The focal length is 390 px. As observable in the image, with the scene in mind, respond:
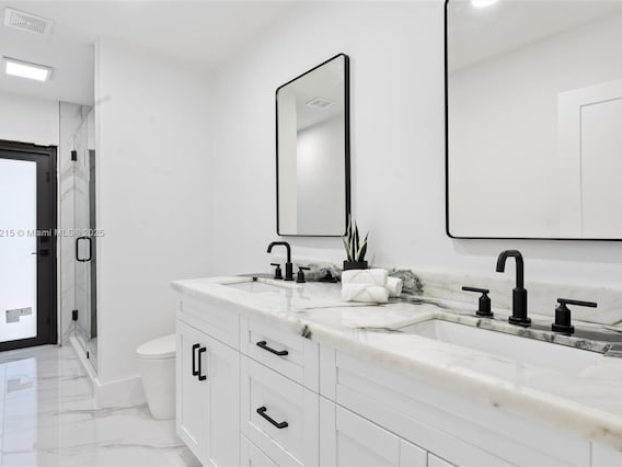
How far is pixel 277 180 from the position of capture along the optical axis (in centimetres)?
234

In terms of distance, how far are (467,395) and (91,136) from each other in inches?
122

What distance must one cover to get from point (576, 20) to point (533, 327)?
0.90 meters

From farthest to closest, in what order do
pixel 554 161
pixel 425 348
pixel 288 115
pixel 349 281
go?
pixel 288 115 → pixel 349 281 → pixel 554 161 → pixel 425 348

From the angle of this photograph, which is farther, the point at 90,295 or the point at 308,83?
the point at 90,295

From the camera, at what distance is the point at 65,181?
3859 millimetres

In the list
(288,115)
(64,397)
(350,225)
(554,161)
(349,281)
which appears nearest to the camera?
(554,161)

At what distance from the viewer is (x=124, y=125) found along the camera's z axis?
266cm

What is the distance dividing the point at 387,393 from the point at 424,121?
1.11 metres

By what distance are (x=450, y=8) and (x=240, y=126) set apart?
163 centimetres

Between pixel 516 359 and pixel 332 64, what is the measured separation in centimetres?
157

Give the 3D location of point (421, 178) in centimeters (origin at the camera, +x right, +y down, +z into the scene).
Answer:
(45, -22, 160)

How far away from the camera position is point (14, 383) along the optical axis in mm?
2932

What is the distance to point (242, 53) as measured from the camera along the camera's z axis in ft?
8.97

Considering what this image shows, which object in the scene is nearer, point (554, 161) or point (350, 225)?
point (554, 161)

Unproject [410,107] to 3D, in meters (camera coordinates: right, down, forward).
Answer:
(0.41, -0.52, 1.64)

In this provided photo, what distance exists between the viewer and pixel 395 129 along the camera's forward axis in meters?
1.69

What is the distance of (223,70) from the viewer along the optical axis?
295 cm

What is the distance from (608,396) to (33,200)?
4435 millimetres

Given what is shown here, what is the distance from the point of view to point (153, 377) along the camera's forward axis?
2321 millimetres

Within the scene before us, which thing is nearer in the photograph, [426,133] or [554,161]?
[554,161]

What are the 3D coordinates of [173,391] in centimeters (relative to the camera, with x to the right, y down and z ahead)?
(-83, 95, 238)

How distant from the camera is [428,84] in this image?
157 cm
